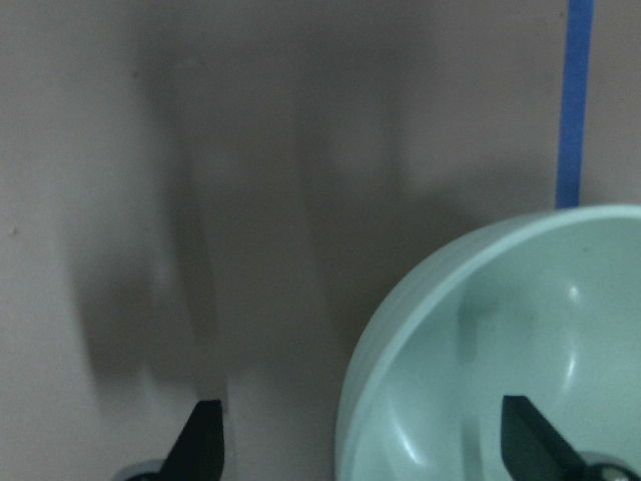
Q: How far does the arm still need to advance before the fingertips are even with the green bowl near (524, 308) (meters)? Just the number.
A: 0.014
Q: Looking at the wrist camera feed, what's the up/down separation between the green bowl near (524, 308) and the gripper's pointing line (meters)? Just the number. Positive means up.
A: 0.032
Q: Compared with the jaws, is the green bowl near (524, 308) on the left or the right?
A: right
